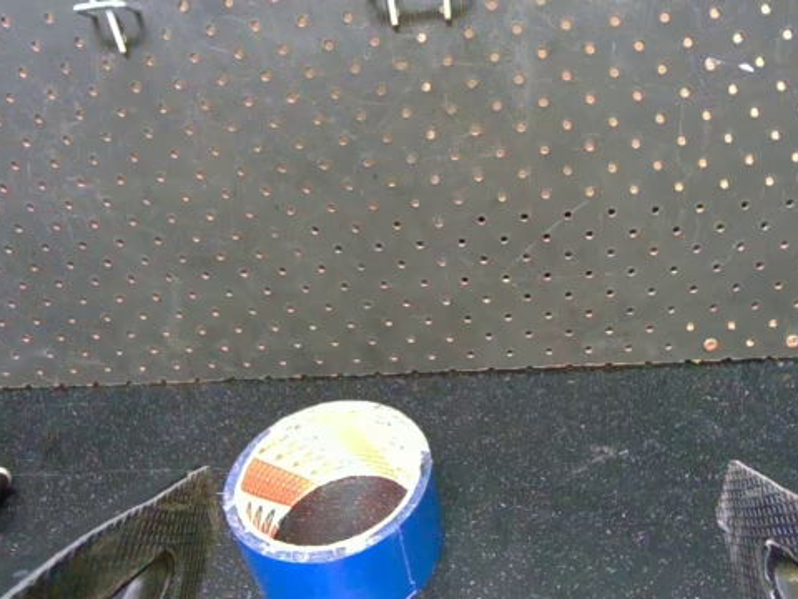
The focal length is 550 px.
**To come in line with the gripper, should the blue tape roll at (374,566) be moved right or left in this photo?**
right

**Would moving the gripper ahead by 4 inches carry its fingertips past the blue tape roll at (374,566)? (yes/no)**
yes

